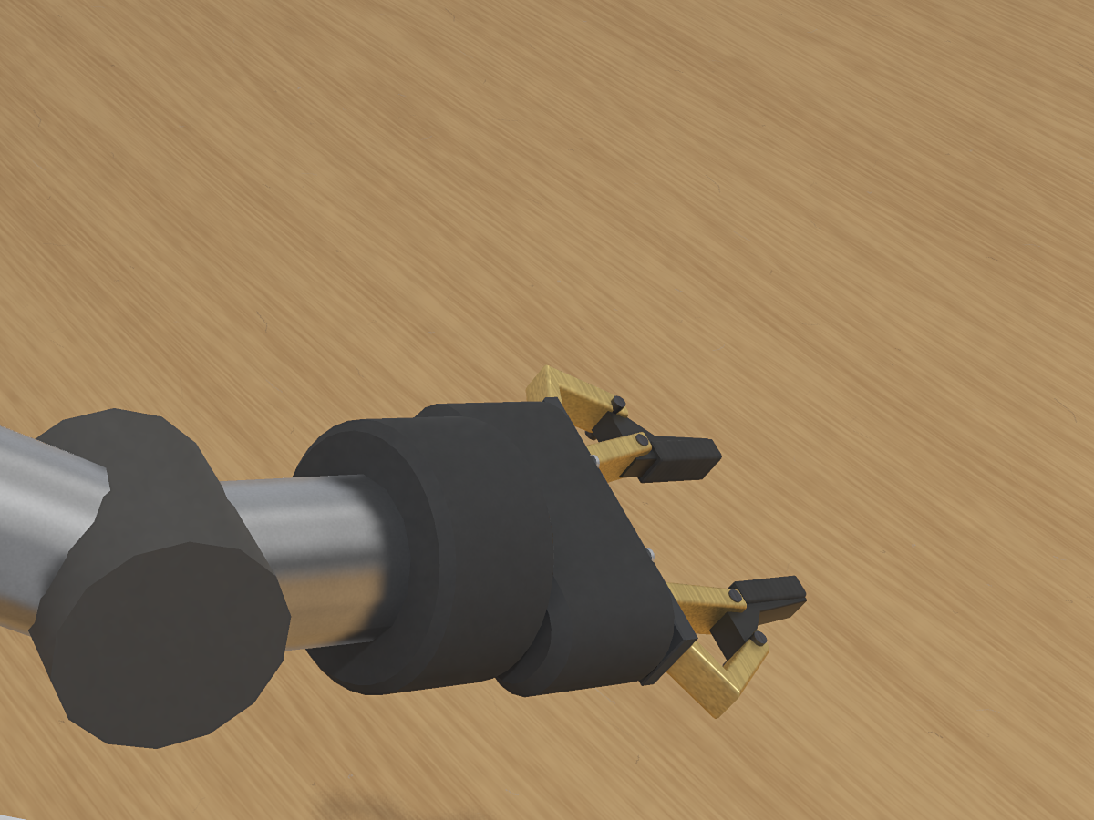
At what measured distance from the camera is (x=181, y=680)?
1.941ft

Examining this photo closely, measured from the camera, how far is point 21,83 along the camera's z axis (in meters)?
1.82

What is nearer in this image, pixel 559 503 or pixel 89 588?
pixel 89 588

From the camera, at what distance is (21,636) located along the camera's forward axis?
1.26 m

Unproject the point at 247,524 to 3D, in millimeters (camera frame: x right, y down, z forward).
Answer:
(-74, 28, 611)

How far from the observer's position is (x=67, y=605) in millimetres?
571

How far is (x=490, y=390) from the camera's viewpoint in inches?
57.39

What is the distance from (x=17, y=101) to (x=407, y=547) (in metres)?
1.23

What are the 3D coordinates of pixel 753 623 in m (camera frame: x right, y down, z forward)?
(0.061, 0.063, 0.729)

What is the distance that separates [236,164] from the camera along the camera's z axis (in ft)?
5.60

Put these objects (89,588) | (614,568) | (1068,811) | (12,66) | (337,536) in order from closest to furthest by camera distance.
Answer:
(89,588) → (337,536) → (614,568) → (1068,811) → (12,66)

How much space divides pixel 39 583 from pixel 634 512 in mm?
790

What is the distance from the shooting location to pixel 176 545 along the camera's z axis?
0.57 meters

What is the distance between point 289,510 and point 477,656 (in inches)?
2.71

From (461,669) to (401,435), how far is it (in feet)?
0.21

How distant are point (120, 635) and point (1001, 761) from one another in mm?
685

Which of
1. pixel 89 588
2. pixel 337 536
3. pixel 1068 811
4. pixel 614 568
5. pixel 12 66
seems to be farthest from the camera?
pixel 12 66

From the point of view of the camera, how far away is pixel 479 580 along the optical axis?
0.64 m

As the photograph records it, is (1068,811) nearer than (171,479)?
No

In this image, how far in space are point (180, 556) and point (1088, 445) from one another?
36.32 inches

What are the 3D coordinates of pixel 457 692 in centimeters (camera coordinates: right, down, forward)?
(-4.4, 13.9, 121.8)

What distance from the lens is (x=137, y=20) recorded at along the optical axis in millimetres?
1917

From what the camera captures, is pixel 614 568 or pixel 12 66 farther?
pixel 12 66
